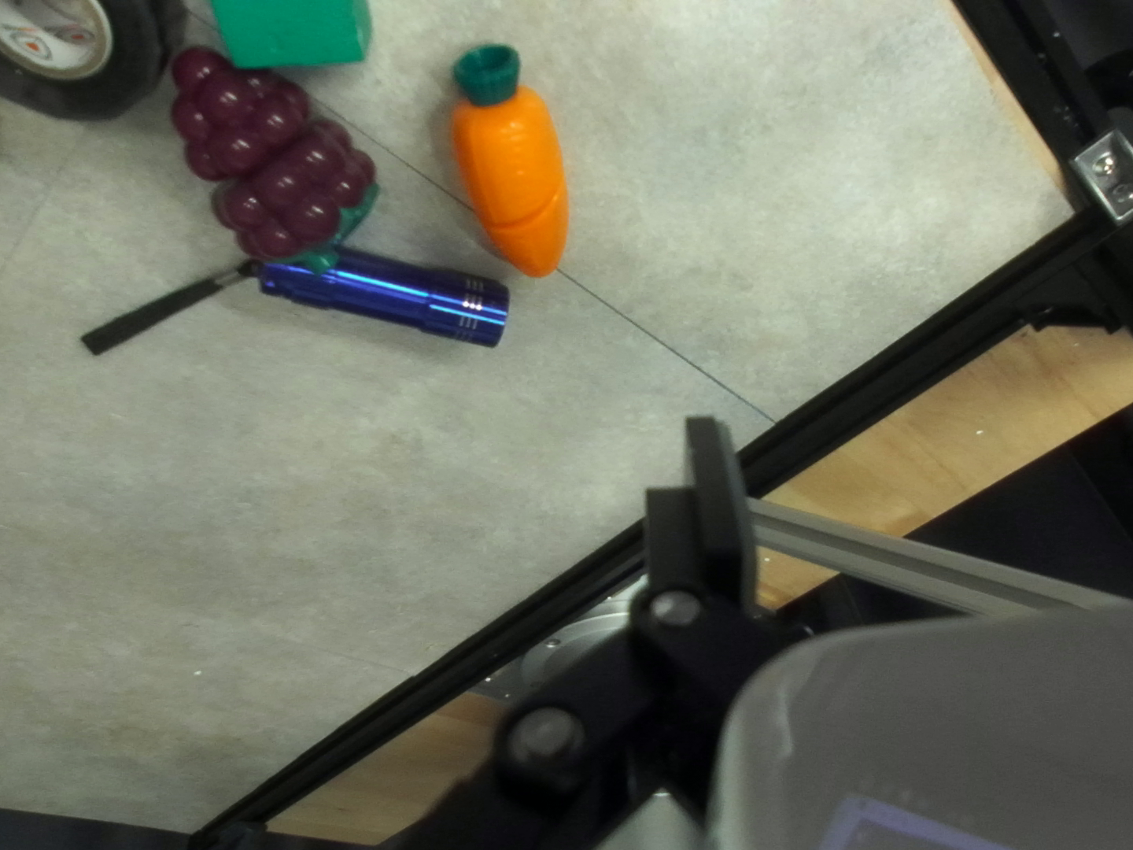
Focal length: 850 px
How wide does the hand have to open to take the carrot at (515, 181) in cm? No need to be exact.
3

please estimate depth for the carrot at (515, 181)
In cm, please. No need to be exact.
27

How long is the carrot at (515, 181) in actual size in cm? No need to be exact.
8

